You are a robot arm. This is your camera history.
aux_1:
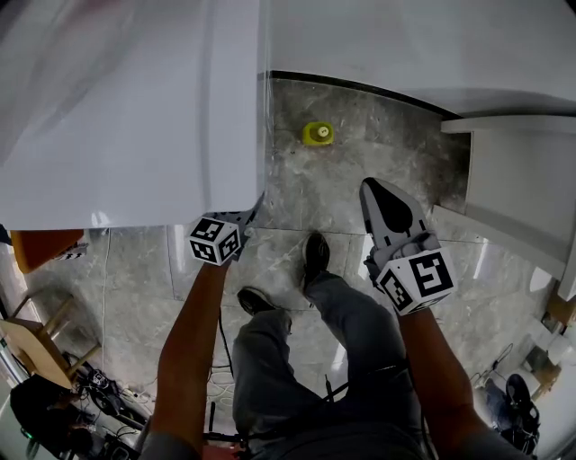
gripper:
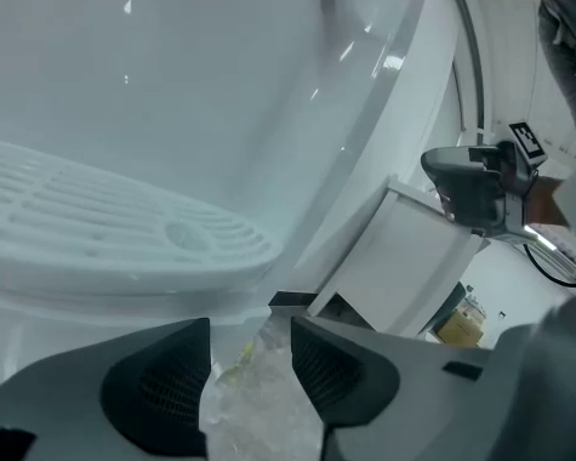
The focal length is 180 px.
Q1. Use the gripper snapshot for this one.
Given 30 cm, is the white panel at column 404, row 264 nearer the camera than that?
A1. No.

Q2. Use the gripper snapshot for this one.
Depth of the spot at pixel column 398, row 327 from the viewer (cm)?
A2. 66.1 cm.

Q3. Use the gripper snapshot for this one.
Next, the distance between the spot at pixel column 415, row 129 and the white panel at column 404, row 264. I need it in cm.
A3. 63.3 cm.

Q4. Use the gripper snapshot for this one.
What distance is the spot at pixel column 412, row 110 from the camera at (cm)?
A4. 68.5 cm.

